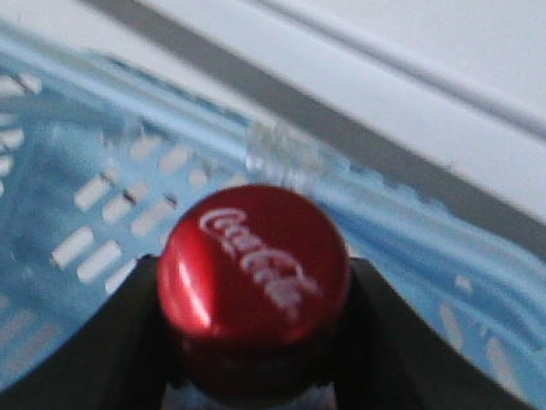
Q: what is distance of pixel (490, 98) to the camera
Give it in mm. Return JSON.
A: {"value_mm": 231}
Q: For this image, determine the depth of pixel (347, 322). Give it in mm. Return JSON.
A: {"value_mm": 101}
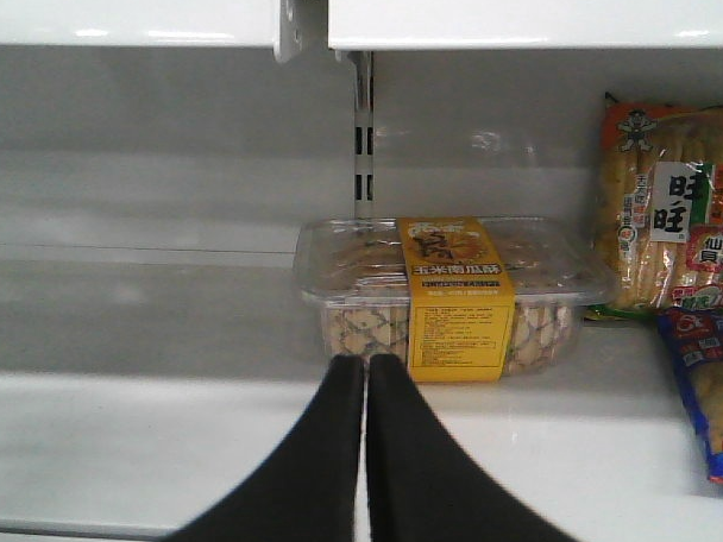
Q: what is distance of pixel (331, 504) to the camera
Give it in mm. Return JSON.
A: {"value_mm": 69}
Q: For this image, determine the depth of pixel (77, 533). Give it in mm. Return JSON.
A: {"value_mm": 360}
